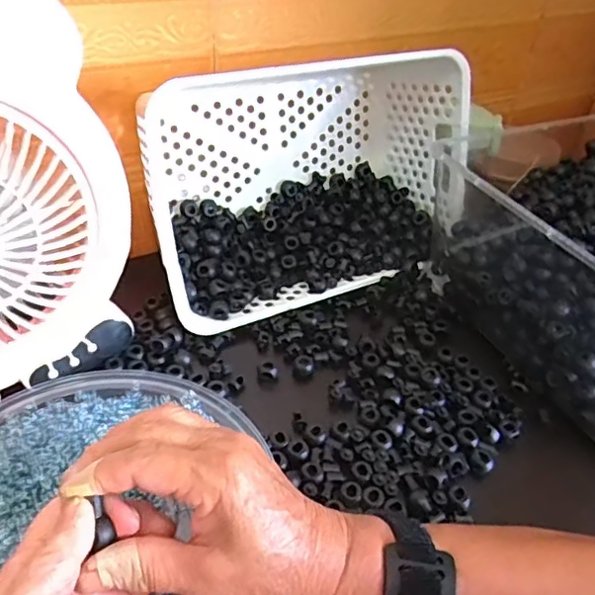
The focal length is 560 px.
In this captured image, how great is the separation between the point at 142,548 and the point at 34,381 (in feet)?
0.712

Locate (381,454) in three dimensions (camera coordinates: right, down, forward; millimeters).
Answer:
(61, 114, 404)

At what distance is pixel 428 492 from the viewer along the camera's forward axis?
383mm

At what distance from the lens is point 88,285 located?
16.86 inches

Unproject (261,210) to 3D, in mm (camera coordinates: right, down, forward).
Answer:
(-38, -92, 587)

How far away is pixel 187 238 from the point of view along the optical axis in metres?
0.536

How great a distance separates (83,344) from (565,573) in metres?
0.356

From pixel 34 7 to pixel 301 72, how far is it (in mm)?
279

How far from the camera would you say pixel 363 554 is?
0.278 metres

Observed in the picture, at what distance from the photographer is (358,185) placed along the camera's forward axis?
62.1 cm

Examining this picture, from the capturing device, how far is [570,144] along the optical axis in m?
0.693

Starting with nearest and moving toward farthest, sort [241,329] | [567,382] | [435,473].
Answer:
[435,473] → [567,382] → [241,329]

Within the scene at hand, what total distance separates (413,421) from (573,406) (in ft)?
0.432

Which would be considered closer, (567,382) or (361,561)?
(361,561)

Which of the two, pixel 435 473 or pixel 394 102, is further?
pixel 394 102

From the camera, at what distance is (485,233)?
0.548 meters

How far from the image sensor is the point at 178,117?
20.25 inches

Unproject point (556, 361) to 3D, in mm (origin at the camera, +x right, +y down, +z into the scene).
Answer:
(209, 51, 449)

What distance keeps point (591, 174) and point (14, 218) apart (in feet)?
1.711

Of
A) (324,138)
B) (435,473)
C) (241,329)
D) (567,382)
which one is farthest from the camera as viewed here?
(324,138)

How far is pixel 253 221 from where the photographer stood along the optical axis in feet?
1.893

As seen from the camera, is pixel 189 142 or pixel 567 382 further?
pixel 189 142

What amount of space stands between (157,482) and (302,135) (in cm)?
42.3
